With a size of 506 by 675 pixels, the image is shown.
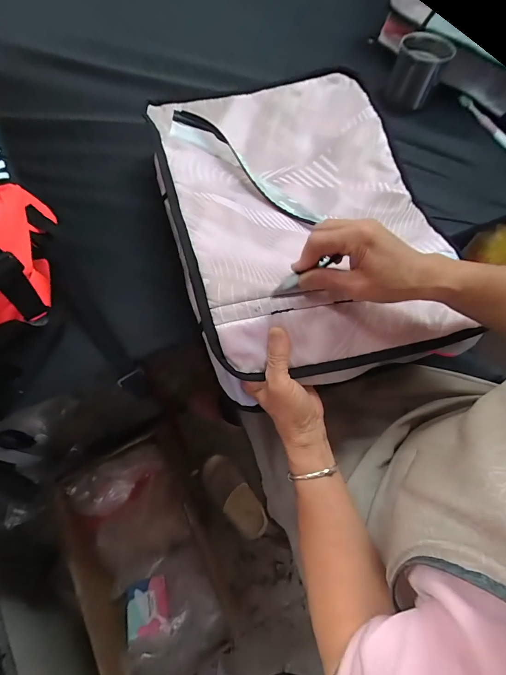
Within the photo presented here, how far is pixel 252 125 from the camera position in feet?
1.75

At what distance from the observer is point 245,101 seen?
1.834ft

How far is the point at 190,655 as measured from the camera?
703 mm

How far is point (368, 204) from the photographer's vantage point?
0.52 metres

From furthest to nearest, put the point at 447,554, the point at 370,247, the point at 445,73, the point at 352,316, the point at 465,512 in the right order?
the point at 445,73 → the point at 352,316 → the point at 370,247 → the point at 465,512 → the point at 447,554

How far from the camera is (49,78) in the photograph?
2.313 feet

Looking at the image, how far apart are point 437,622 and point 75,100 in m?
0.94

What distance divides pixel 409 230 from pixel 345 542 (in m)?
0.41

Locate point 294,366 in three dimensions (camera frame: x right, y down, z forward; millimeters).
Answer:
(44, 31, 366)

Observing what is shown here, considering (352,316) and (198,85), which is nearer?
(352,316)

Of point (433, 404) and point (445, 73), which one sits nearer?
point (433, 404)

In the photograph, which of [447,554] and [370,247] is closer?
[447,554]

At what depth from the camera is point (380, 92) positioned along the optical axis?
2.366ft

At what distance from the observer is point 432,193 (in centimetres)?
64.9

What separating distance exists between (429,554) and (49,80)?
972 mm

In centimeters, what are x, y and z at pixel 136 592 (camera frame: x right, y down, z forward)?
(-26.7, 58.4, 79.4)

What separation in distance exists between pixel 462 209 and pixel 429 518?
0.57 m

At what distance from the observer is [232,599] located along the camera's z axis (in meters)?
0.94

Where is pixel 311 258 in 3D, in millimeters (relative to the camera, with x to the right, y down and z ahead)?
(57, -77, 336)

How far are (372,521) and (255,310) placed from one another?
27.2cm

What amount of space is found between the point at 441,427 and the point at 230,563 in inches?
32.69

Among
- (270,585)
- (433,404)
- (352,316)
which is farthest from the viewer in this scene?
(270,585)

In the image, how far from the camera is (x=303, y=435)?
352mm
